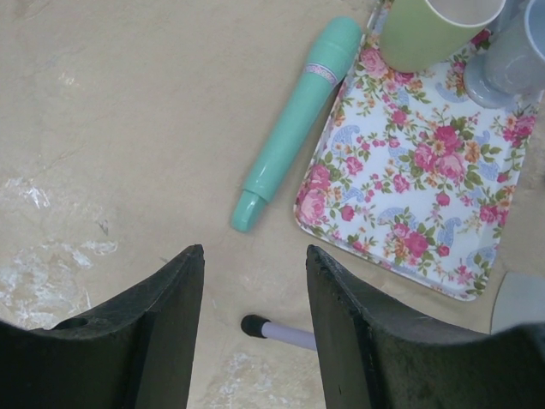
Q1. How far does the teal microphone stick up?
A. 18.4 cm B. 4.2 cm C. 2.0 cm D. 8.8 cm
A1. B. 4.2 cm

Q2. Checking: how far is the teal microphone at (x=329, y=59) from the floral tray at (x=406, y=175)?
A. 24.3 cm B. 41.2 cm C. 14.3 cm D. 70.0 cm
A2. C. 14.3 cm

